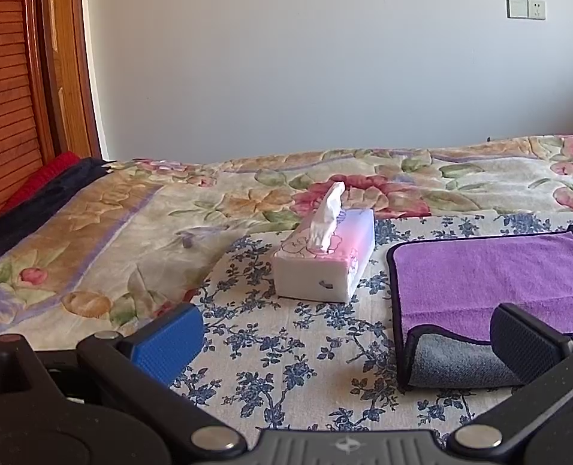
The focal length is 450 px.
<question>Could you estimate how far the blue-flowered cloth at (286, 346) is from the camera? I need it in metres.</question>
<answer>around 0.428 metres</answer>
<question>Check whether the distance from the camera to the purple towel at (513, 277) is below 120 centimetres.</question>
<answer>yes</answer>
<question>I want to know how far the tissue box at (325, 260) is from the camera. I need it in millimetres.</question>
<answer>around 477 millimetres</answer>
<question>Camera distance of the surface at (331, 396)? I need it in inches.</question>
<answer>around 14.0 inches</answer>
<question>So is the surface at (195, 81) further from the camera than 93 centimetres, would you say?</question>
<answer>yes</answer>
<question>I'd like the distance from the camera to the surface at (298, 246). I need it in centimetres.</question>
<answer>around 50.6 centimetres</answer>
